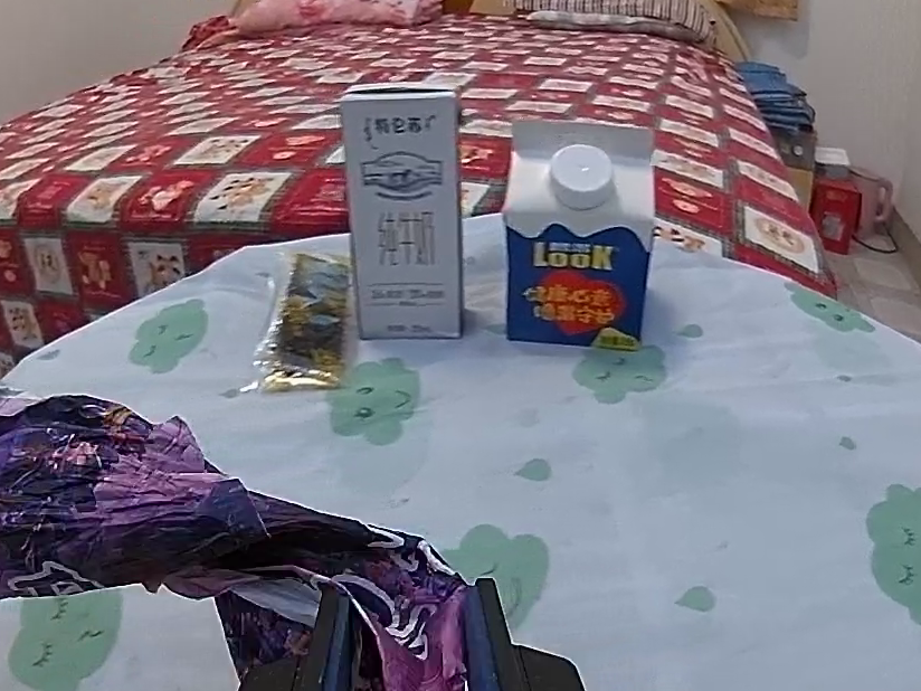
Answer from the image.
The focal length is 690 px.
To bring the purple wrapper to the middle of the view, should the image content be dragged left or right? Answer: right
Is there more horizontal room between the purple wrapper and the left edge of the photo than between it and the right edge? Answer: no
